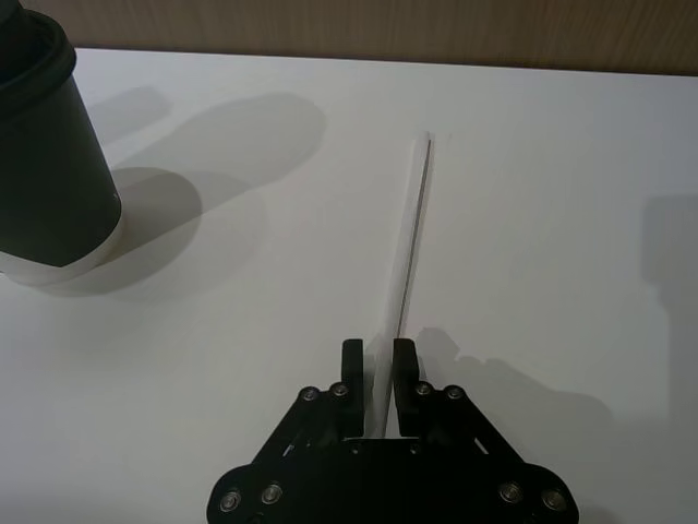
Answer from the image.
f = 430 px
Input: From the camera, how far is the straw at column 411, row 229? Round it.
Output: That's 23 centimetres.
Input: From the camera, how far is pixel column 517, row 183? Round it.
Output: That's 26 centimetres.
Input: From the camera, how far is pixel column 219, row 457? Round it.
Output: That's 16 centimetres.
